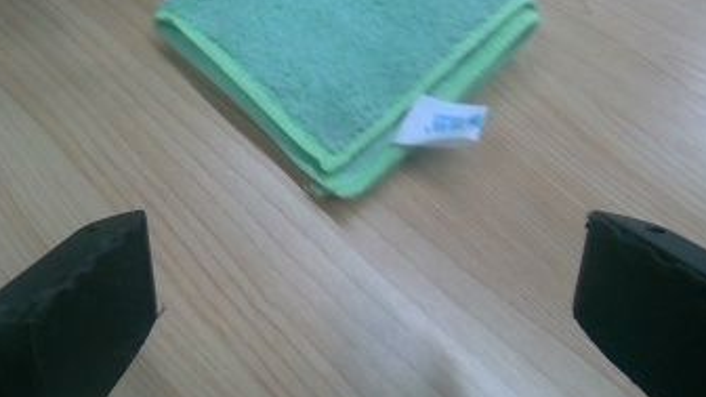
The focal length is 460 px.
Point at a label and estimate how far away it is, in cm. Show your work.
Location: (442, 122)
Edge pixels: (404, 118), (480, 132)
Span in the image = sqrt((480 - 404)^2 + (132 - 118)^2) = 77 px
Physical span: about 2.8 cm
Distance from the camera = focal length * physical span / span in the image = 460 * 2.8 / 77 = 16.7 cm
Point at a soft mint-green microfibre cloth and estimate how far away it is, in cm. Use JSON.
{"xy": [328, 32], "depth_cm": 18.9}
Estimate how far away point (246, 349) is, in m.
0.151
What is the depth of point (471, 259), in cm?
16.4
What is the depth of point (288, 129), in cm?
17.0
